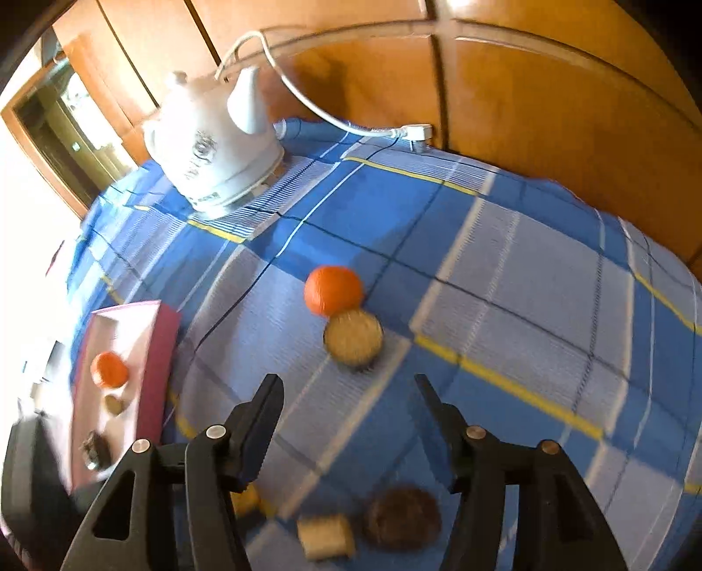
Suppose the image is rotated so its right edge becomes the top edge. Would the orange at 332,288 be above or below the white kettle at 213,139? Answer: above
Sweeping across the image from its left edge, which of the white kettle at 213,139 or the orange at 332,288 would the gripper draw level with first? Answer: the white kettle
